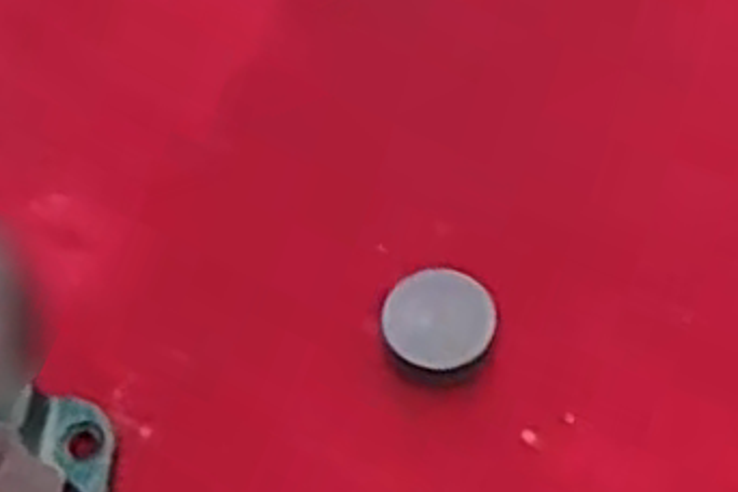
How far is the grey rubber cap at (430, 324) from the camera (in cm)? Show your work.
Endpoints: (379, 324), (498, 324)
Physical size ~ 3.5 cm
Size in pixels = 498 - 379 = 119 px
Focal length ~ 1330 px
Distance = focal length * physical size / size in pixels = 1330 * 3.5 / 119 = 39.1 cm
